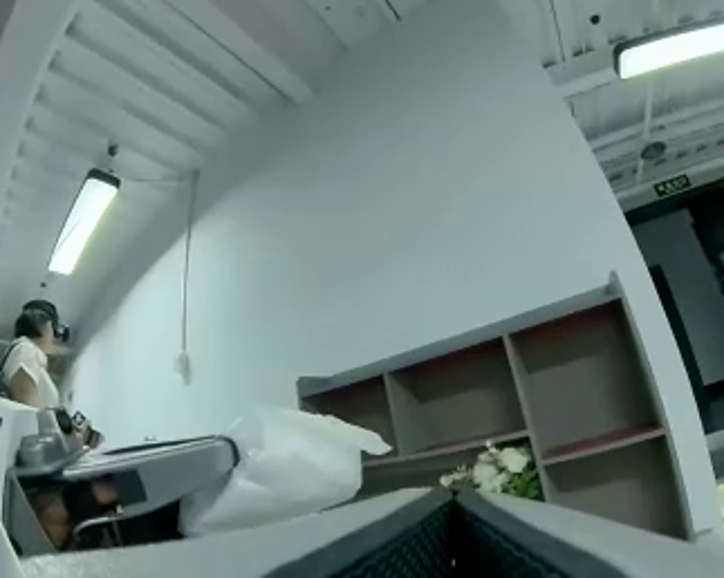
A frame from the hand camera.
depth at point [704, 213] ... 221.6 cm
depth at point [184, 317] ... 183.3 cm
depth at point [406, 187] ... 106.3 cm
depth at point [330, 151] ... 137.2 cm
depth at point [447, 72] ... 111.1 cm
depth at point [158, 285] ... 222.6 cm
